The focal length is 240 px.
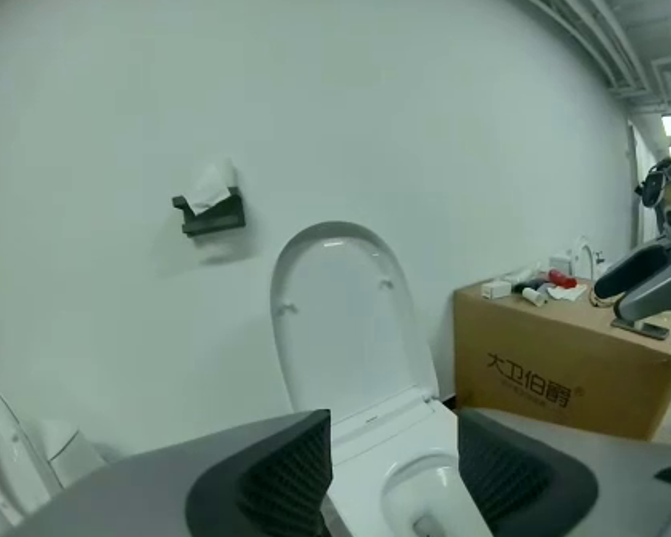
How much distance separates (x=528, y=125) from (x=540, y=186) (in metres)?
0.36

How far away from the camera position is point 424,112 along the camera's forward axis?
2.720 feet

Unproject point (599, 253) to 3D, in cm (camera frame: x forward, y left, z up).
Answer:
(137.3, -232.6, 21.6)

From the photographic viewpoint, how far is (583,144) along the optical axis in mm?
1206

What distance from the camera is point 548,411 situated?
506 millimetres

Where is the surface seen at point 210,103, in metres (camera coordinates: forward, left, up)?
(0.661, 0.397, 0.496)

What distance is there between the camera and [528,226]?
1.05 m

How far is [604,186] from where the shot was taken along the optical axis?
1375mm

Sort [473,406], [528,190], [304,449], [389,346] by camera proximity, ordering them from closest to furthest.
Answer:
[304,449] → [389,346] → [473,406] → [528,190]

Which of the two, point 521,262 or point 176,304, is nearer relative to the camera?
point 176,304

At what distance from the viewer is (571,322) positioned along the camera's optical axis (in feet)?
1.51

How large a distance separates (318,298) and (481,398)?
86.0cm

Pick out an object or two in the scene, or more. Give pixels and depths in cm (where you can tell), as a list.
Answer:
- wall [128,79]
- toilet seat [339,312]: 60.2 cm

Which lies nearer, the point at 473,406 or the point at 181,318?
the point at 181,318

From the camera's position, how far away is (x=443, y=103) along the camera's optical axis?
0.84m

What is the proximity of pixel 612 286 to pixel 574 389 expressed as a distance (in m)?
0.55

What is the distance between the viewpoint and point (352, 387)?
1.930 ft

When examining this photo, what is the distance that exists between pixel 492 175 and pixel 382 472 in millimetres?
1226
